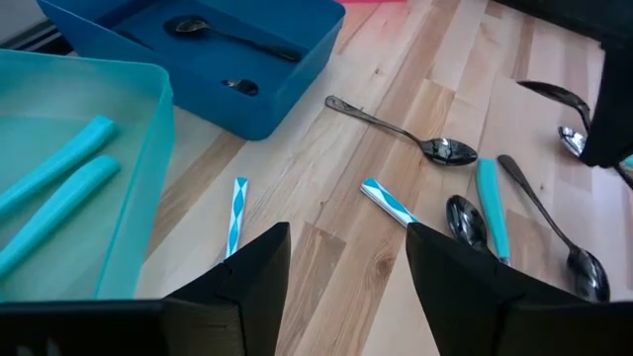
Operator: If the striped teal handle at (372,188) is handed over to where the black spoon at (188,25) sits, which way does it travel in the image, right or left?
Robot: left
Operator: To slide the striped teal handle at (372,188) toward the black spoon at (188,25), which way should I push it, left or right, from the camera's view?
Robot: left
